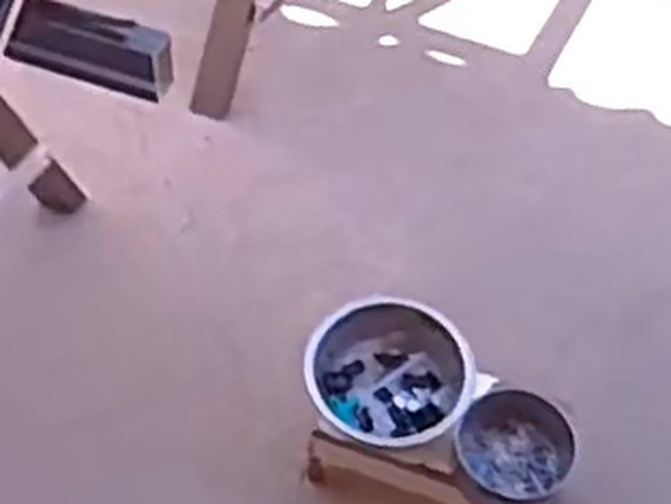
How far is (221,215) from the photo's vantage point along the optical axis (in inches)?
101.05

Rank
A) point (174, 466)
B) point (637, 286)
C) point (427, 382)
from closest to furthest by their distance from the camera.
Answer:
point (427, 382)
point (174, 466)
point (637, 286)

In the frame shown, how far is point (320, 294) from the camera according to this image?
7.982ft

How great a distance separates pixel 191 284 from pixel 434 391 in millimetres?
758

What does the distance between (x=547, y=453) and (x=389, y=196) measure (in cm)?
100.5

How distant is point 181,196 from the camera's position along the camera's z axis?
2586 millimetres

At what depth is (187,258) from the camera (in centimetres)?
246.7

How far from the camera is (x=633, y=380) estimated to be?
214.1cm

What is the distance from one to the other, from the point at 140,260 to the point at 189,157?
0.324 meters

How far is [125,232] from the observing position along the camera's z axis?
2.492 meters

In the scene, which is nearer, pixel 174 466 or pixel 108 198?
pixel 174 466

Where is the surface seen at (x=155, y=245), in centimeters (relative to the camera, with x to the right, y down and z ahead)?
(-37.5, -1.4, 248.1)

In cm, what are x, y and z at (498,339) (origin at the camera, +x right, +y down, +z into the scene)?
(31.3, 16.9, 231.4)

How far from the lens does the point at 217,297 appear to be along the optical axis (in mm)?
2410

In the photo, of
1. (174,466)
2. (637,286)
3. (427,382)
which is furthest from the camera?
(637,286)

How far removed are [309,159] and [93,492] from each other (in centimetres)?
100.6

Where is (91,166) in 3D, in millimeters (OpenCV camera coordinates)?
(-530, -186, 2578)

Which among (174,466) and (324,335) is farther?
(174,466)

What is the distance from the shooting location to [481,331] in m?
2.342

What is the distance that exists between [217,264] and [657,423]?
0.925m

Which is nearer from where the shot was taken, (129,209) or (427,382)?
(427,382)

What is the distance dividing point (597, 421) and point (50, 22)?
3.858 feet

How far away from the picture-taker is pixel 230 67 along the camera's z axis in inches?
105.82
